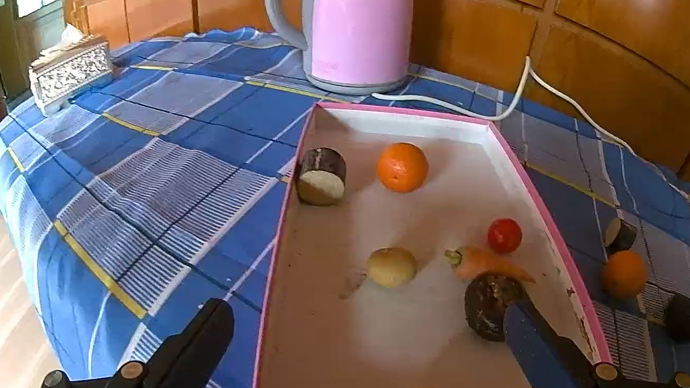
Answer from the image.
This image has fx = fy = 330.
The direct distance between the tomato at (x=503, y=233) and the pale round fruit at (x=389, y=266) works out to 8.6 cm.
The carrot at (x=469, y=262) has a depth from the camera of 19.0 cm.
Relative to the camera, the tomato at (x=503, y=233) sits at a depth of 20.8 cm.
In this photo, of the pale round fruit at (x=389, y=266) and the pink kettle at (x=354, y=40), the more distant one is the pink kettle.
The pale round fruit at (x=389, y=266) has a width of 2.9 cm.
